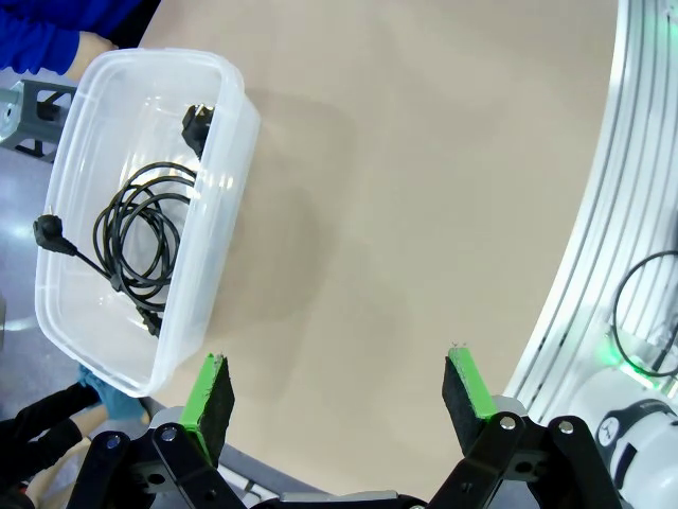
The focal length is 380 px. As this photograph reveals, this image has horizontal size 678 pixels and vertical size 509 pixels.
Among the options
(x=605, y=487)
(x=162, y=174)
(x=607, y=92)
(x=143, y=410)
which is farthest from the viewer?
(x=143, y=410)

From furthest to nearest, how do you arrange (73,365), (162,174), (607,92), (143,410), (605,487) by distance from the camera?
(73,365)
(143,410)
(162,174)
(607,92)
(605,487)

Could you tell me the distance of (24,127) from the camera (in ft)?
3.815

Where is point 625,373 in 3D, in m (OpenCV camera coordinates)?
(0.410, 0.159, 0.419)

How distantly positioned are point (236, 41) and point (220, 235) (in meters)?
0.243

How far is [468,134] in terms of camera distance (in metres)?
0.360

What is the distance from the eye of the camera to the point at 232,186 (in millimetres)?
375

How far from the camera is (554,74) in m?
0.334

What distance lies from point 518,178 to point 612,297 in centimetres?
28.4

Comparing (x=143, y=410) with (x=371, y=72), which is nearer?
(x=371, y=72)

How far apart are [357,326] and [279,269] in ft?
0.337

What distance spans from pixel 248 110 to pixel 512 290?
322 millimetres

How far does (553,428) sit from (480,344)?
297 millimetres

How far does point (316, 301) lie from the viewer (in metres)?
0.403

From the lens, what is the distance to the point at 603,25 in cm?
31.3

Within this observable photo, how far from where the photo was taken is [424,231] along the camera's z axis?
376mm

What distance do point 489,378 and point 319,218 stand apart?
9.64 inches

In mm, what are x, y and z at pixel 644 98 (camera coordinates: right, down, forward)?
(488, -259, 426)

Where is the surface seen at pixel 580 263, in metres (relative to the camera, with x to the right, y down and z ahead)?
(0.346, 0.002, 0.471)

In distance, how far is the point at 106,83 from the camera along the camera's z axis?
1.143ft

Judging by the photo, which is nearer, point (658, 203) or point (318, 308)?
point (318, 308)

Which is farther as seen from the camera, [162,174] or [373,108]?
[162,174]

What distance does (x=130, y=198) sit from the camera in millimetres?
394
